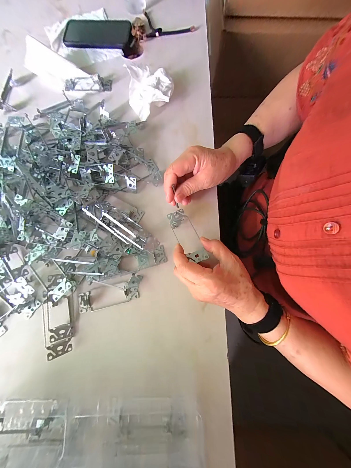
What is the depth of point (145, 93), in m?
0.335
